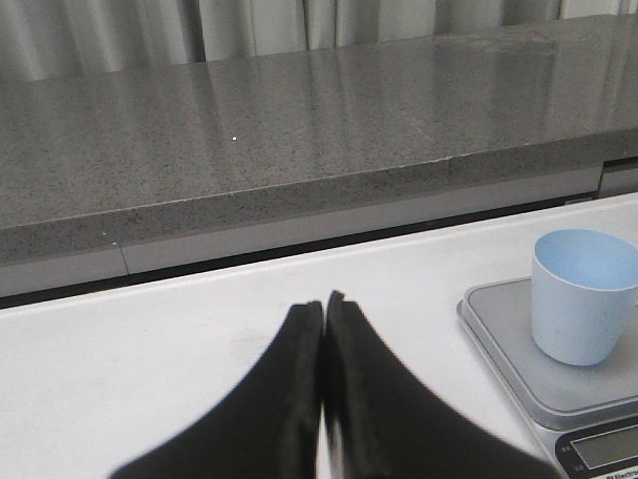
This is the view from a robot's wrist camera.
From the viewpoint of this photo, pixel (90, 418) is 0.428 meters away.
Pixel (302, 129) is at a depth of 0.679 meters.
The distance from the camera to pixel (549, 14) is 1.182 meters.
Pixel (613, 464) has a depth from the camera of 0.344 meters.
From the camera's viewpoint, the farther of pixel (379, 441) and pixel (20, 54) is pixel (20, 54).
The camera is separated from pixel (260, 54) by 1.083 meters.
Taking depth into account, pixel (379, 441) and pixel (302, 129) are 0.637 meters apart.
